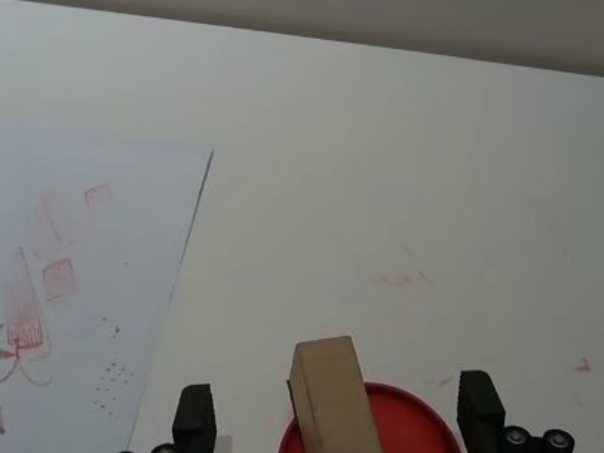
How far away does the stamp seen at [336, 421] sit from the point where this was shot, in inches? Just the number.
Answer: 7.5
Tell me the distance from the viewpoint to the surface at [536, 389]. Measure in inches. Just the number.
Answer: 9.1
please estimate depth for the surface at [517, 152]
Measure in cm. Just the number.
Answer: 30.5
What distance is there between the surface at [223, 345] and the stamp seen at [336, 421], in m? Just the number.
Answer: 0.067
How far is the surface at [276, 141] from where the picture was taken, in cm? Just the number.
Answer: 30.4
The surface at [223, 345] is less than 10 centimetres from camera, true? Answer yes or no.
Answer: no
